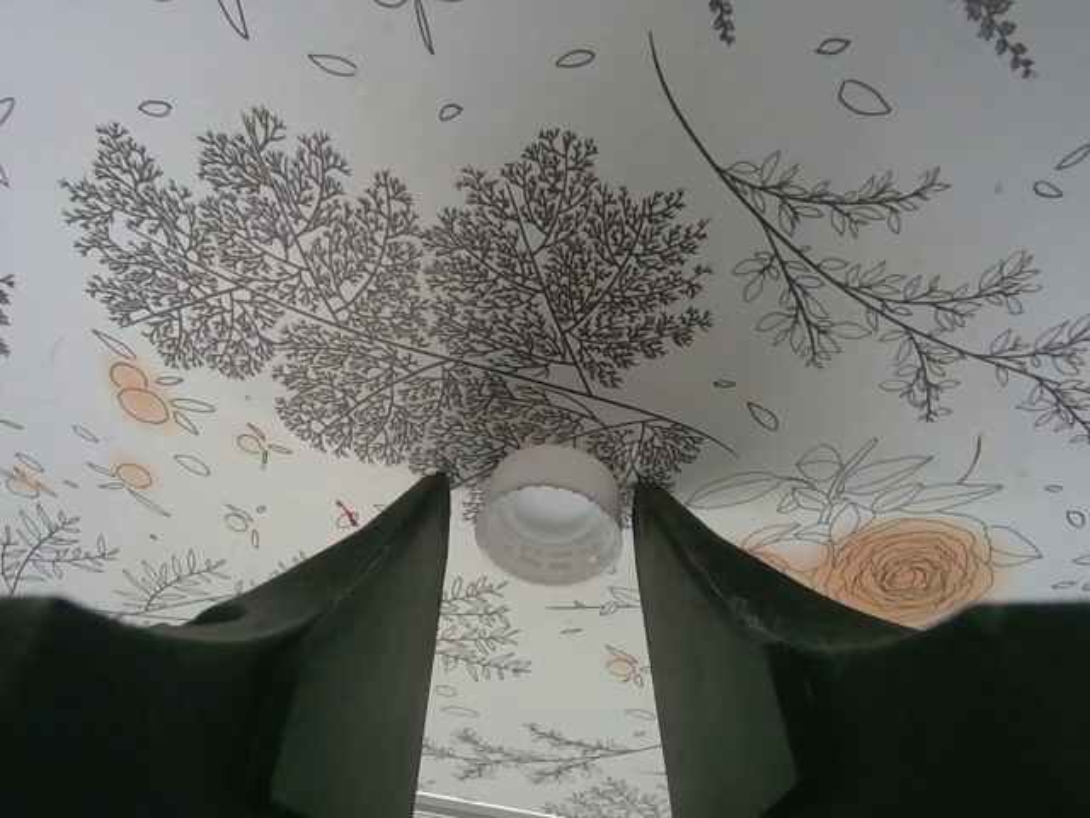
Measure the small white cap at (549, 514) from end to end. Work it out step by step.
Real span: about 3.0 cm
Edge pixels: (479, 514), (619, 514)
Span in pixels = 619 - 479 = 140 px
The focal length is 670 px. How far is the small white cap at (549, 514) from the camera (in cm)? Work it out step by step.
Distance from the camera = focal length * real span / span in pixels = 670 * 3.0 / 140 = 14.4 cm
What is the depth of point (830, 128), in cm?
10.3
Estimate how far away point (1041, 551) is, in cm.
14.7
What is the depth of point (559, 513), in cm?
14.5
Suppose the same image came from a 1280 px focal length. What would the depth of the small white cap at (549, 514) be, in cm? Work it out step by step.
Distance from the camera = focal length * real span / span in pixels = 1280 * 3.0 / 140 = 27.4 cm
